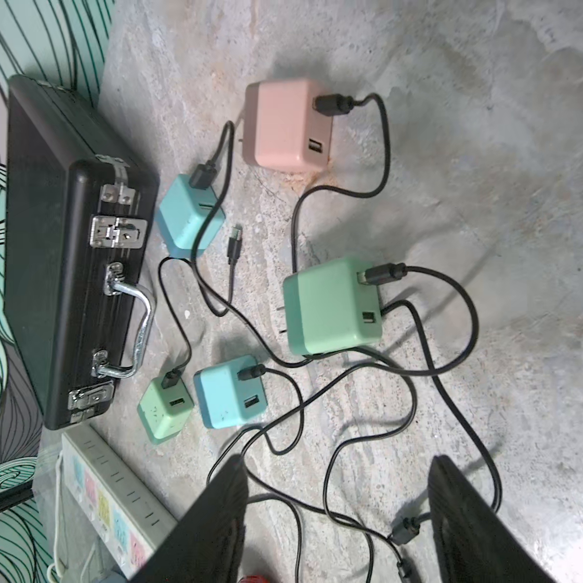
- Scanning the photo from the right edge inward, does the power strip show up earlier than the green charger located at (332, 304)?
[a] yes
[b] no
- b
- If the picture were gradually cropped from its left side, which of the green charger or the blue square socket block located at (232, 399) would survive longer?
[a] the blue square socket block
[b] the green charger
- b
- Trimming a strip off just one side edge, which side, right or left, would you crop to cut out the blue square socket block located at (232, 399) but keep the power strip?
[a] left
[b] right
- b
- A list sorted from nearest to farthest from the camera puts the blue square socket block located at (232, 399) before the power strip. Is that order wrong or correct?
[a] wrong
[b] correct
- b
